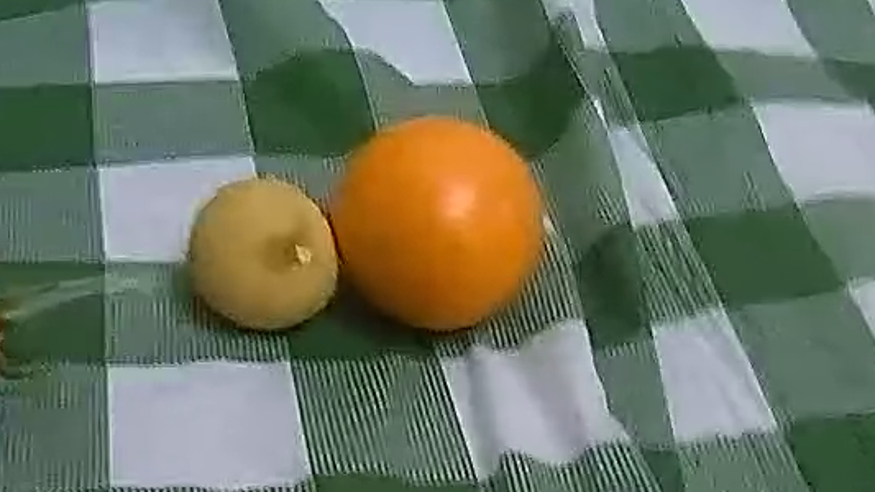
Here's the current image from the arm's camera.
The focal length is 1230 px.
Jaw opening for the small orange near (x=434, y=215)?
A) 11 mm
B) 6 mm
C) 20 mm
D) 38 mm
D) 38 mm

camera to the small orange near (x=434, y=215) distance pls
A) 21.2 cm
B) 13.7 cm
A) 21.2 cm

